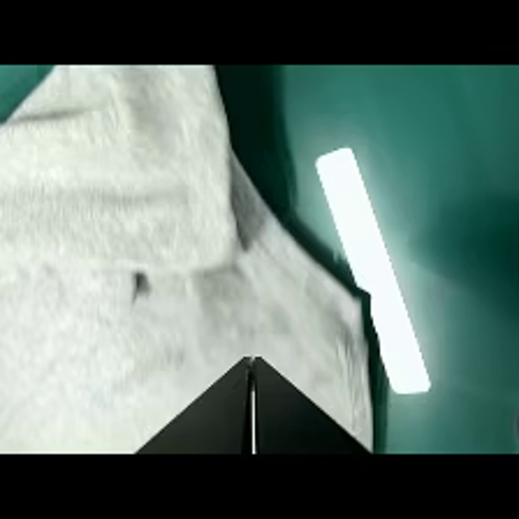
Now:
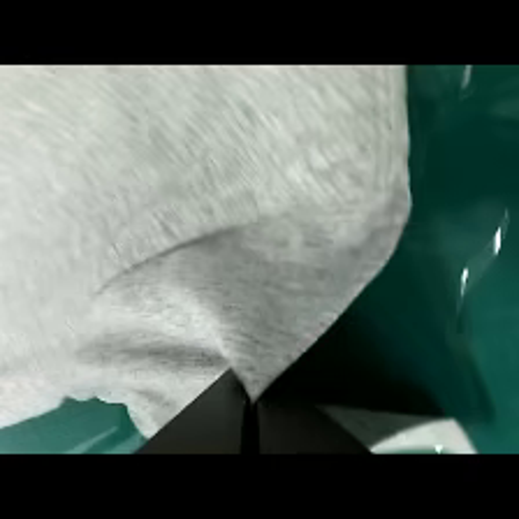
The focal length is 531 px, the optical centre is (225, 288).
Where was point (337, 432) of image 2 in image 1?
on the gripper
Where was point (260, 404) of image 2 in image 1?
on the gripper
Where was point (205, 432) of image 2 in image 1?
on the gripper
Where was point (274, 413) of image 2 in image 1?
on the gripper
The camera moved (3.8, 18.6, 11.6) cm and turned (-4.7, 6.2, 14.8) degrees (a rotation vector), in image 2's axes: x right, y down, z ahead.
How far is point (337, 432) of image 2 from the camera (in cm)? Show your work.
Match in image 1: it moves with the camera, so can't triangulate
Depth by eye ≈ 13.4 cm
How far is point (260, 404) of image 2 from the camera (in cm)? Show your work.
Match in image 1: it moves with the camera, so can't triangulate
Depth by eye ≈ 15.6 cm
